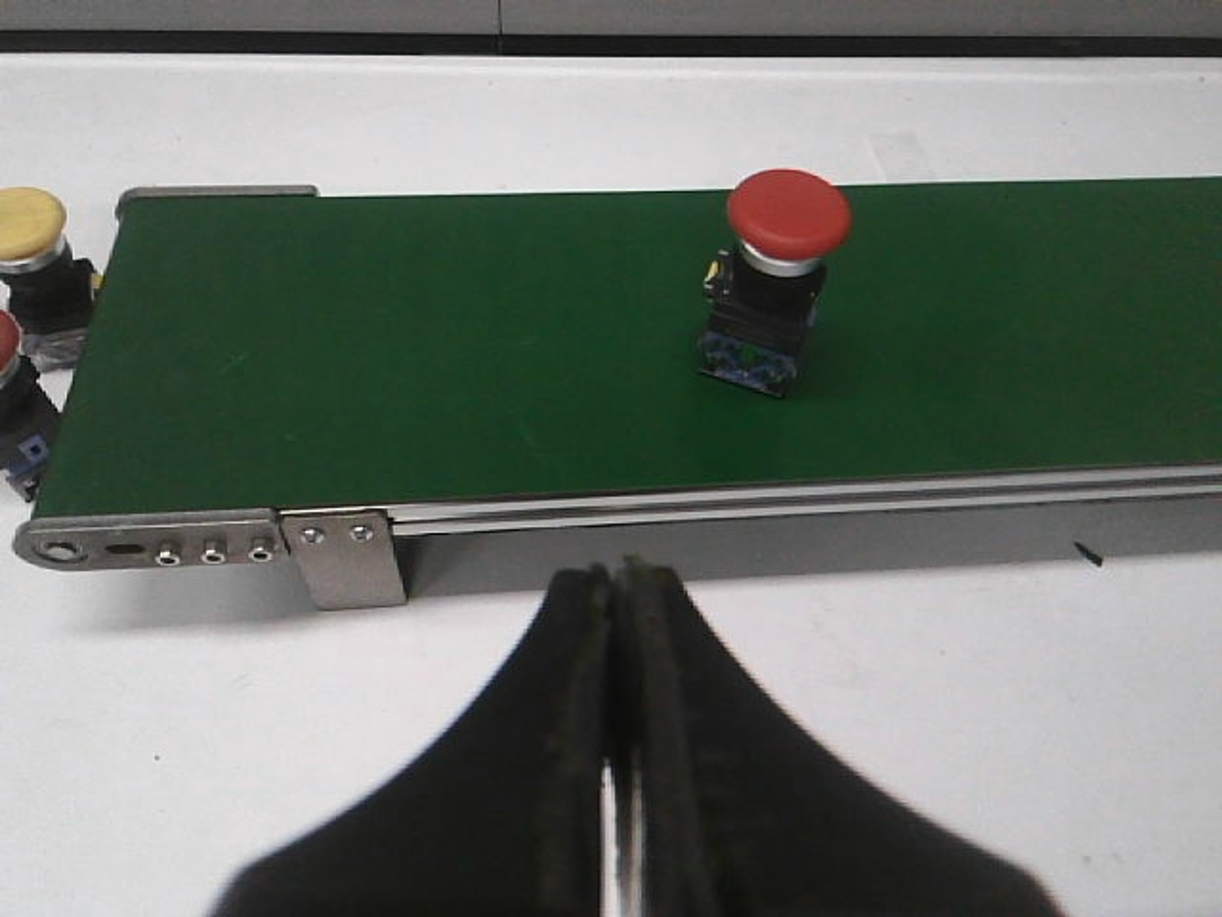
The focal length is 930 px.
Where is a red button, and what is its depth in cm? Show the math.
Location: (795, 218)
Endpoints: (728, 215), (850, 215)
Size in pixels = 850 - 728 = 122 px
Actual size ≈ 3.9 cm
Distance = focal length * actual size / size in pixels = 930 * 3.9 / 122 = 29.7 cm
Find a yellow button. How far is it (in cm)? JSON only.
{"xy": [31, 214], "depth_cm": 36.4}
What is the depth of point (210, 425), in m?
0.319
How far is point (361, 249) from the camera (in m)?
0.373
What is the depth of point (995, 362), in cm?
35.7
